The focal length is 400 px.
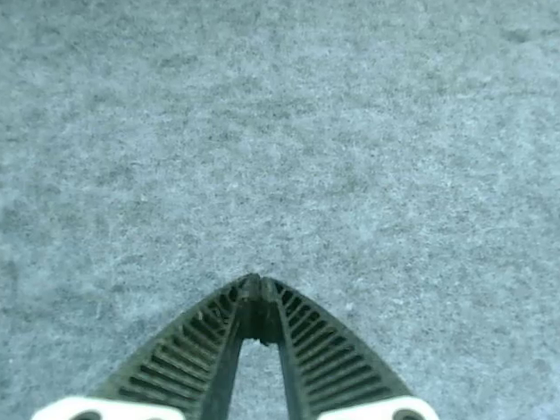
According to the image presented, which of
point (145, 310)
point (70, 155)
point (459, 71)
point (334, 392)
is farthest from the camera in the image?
point (459, 71)

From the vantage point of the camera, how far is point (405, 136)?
0.18m

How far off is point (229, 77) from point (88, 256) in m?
0.10

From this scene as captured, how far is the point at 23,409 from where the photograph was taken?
139mm

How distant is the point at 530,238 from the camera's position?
16.8 cm

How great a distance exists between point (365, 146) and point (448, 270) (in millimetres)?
64

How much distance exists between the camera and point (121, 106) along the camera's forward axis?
184 mm

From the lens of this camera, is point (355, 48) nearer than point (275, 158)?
No

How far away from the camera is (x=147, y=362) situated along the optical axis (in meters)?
0.09

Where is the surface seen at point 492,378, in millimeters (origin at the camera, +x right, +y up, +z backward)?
(79, -62, -148)

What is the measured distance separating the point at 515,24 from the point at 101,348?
9.89 inches

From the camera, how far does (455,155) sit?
0.18 metres

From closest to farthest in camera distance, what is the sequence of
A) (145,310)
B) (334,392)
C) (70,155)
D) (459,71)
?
(334,392)
(145,310)
(70,155)
(459,71)

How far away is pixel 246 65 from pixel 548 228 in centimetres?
15.4

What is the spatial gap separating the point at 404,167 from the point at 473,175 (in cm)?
3.1

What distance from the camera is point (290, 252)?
0.534 feet

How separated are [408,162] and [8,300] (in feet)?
0.56

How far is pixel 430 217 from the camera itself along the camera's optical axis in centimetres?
17.0

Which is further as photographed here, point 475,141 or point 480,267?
point 475,141

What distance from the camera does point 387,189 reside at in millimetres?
174

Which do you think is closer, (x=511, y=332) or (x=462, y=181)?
(x=511, y=332)

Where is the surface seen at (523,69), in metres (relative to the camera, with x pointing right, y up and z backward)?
(0.124, 0.071, -0.202)

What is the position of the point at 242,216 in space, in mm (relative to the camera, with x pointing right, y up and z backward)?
(-16, -3, -167)
